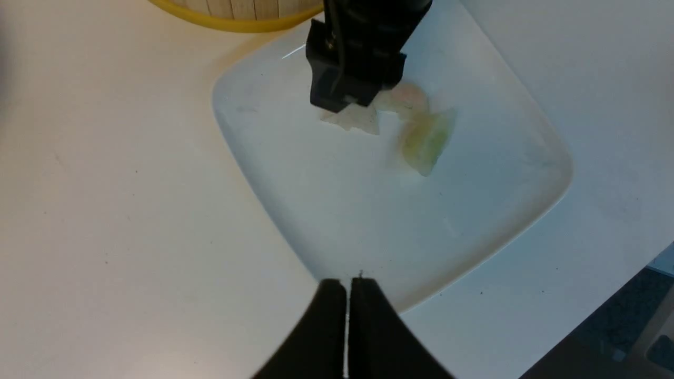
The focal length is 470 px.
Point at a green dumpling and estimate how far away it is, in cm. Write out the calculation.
Pixel: (426, 139)
Edges: (404, 126), (445, 146)
Apparent size = sqrt((445 - 404)^2 + (146 - 126)^2) = 46 px
Real size ≈ 3.6 cm
Distance = focal length * real size / apparent size = 470 * 3.6 / 46 = 36.8 cm
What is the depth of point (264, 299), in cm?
34.9
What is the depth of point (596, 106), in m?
0.418
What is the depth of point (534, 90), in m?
0.414
